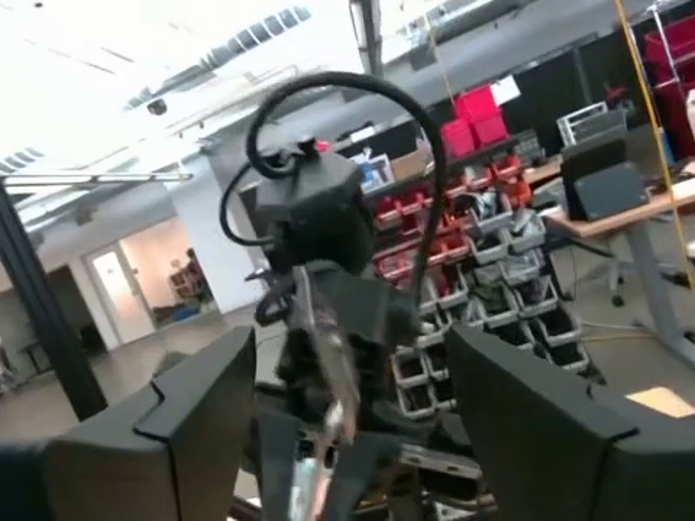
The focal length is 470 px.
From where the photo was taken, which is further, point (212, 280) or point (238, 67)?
point (212, 280)

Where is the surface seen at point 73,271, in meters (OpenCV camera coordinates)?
(-2.902, 0.115, 4.676)

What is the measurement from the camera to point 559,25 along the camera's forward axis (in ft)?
14.855

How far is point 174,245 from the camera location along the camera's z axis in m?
4.946

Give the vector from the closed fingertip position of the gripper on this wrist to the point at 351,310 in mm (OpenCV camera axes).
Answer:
(1, 4, 107)

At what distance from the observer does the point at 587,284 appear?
3.483 meters

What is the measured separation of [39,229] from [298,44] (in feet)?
11.025

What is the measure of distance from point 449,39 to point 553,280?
10.748 feet

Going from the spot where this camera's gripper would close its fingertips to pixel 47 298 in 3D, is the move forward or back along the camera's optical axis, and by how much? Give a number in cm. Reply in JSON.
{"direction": "forward", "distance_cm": 47.6}

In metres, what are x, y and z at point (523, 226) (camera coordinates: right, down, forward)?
(0.766, -0.149, 2.136)

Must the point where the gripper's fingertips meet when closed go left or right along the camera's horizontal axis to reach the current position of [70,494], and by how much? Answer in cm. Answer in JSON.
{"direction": "left", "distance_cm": 2.2}

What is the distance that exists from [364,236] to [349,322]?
8.0cm

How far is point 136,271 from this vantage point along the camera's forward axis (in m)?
4.875

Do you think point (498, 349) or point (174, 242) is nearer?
point (498, 349)

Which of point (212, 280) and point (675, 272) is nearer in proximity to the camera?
point (675, 272)

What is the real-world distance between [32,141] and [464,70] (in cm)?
411.2

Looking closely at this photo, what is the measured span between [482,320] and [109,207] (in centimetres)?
426.1

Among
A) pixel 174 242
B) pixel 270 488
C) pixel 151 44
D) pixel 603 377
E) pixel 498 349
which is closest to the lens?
pixel 498 349

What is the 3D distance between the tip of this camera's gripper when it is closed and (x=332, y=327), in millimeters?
104

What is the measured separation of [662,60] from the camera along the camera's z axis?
14.254 feet

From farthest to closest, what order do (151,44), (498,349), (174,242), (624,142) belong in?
1. (174,242)
2. (151,44)
3. (624,142)
4. (498,349)

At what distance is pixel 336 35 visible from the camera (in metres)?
4.241

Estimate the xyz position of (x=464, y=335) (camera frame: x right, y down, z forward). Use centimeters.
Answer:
(2.4, 1.5, 9.9)

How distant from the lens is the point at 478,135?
2.154 m

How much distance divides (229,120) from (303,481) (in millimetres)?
4980

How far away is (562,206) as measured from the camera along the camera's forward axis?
7.626 feet

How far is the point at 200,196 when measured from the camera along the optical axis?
501.6cm
